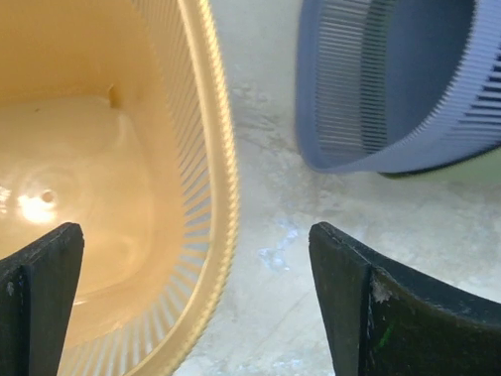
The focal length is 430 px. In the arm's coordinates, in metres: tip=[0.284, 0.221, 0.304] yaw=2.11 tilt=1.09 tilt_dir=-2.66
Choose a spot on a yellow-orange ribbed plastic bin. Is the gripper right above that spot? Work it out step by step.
Yellow-orange ribbed plastic bin: pixel (1, 98)
Where the gripper would land: (169, 256)
Gap right in the picture ≈ -0.167 m
Gap up in the picture ≈ 0.151 m
Picture right, in the arm's axes = (cos(yaw), sin(yaw)) = (cos(2.11), sin(2.11)) = (-0.513, 0.858)
Picture up, in the arm's axes = (-sin(yaw), cos(yaw)) = (-0.858, -0.513)
Move = gap right * picture right + gap up * picture up = -0.167 * (-0.513, 0.858) + 0.151 * (-0.858, -0.513) = (-0.044, -0.221) m
New position = tip + move = (0.284, 0.221) + (-0.044, -0.221) = (0.240, 0.000) m
Length of the move = sqrt((-0.044)^2 + (-0.221)^2) = 0.225 m
Lined up (within 0.02 m)? 0.225 >= 0.02, so no
